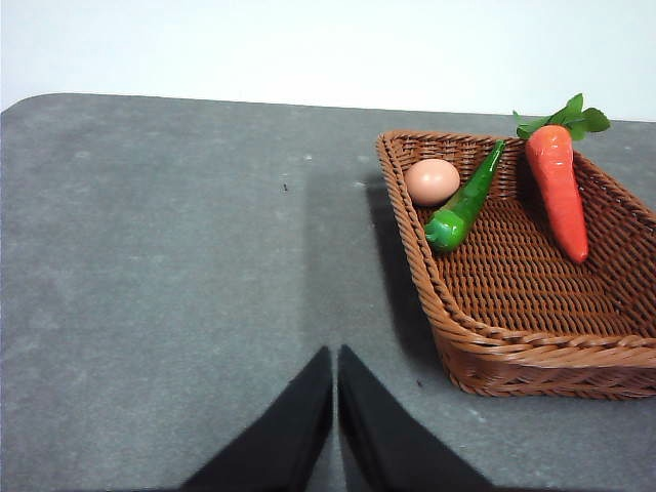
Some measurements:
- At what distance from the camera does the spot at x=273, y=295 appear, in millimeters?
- 336mm
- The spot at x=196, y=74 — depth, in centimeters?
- 70.0cm
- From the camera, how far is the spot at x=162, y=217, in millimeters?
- 415mm
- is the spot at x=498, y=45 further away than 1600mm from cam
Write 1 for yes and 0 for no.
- 0
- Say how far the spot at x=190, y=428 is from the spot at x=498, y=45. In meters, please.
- 0.707m
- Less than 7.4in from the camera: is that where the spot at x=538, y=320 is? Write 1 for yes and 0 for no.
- 0
